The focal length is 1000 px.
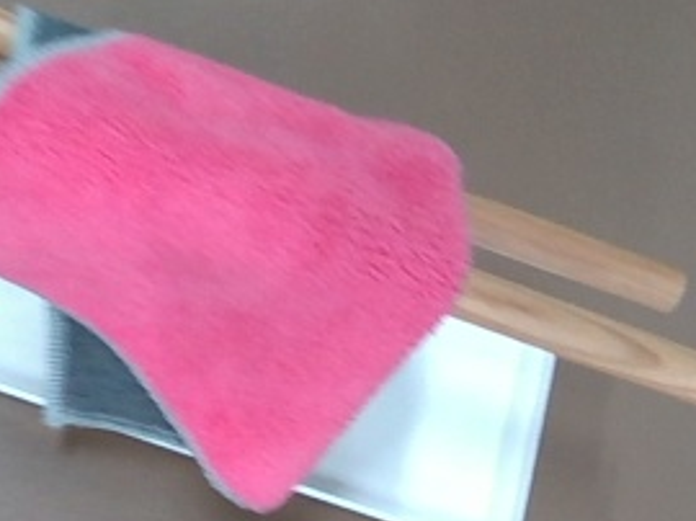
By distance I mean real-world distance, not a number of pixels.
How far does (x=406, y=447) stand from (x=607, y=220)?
0.142 metres

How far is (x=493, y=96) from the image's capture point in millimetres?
451

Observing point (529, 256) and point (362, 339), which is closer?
point (362, 339)

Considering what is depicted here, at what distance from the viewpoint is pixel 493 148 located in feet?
1.447

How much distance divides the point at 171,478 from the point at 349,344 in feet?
0.410

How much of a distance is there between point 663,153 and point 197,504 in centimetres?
26.4

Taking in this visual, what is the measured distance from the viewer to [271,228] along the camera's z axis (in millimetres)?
256

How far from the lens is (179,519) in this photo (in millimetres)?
349

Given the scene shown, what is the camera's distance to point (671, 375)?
337mm

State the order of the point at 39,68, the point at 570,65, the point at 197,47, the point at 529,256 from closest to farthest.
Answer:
the point at 39,68 < the point at 529,256 < the point at 197,47 < the point at 570,65

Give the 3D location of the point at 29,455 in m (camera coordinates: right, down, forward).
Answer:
(-0.112, 0.069, 0.343)

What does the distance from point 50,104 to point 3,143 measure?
0.015 metres

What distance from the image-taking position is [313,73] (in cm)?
43.0

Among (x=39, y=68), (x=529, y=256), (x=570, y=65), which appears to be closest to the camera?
(x=39, y=68)

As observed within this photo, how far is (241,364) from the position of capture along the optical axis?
0.260 m

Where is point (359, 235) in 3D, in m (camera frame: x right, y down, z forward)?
(0.003, -0.006, 0.260)

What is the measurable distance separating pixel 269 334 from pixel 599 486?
0.196 m

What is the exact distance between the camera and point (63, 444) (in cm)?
34.7

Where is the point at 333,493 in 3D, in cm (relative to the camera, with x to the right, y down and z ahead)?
(-0.5, 8.6, 36.4)

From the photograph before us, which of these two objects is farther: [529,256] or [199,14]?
[199,14]

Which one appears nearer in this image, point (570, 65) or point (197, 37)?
point (197, 37)

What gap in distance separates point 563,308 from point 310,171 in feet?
0.361

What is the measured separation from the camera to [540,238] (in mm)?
318
